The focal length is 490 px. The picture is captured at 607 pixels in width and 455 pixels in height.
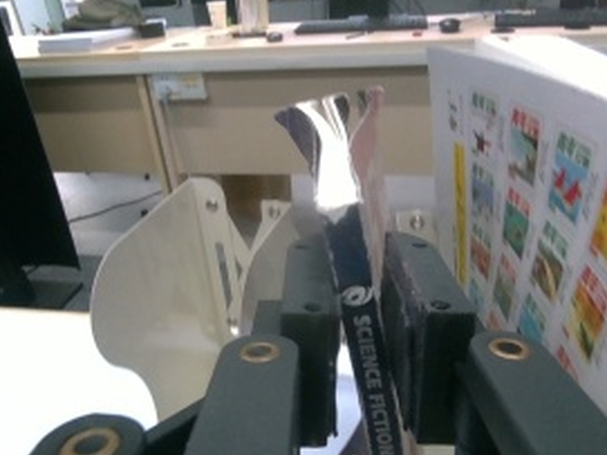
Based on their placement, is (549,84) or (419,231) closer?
(549,84)

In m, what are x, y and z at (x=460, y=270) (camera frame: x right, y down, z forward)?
(0.098, 0.027, 0.301)

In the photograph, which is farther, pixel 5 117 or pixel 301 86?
pixel 301 86

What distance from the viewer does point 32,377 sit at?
43.4 centimetres

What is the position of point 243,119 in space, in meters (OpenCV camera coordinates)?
(-0.196, -0.350, 1.606)

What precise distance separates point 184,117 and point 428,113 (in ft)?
2.599

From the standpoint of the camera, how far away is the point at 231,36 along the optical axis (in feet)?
5.472

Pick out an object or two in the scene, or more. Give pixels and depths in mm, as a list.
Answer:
- thick white book [601, 229]: 154 mm
- thin magazine [361, 308]: 86 mm

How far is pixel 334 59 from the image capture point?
1435 millimetres

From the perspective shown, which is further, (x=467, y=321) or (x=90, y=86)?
(x=90, y=86)

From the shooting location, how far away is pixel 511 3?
1820 millimetres

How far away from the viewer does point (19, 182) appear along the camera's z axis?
1414 millimetres

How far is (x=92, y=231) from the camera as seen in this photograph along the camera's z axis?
6.927ft

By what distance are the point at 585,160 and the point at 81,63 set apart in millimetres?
1727

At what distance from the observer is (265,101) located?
5.106 feet

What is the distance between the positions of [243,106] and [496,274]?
1.426m

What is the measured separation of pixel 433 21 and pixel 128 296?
5.490 ft

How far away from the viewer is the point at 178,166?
174.6 cm
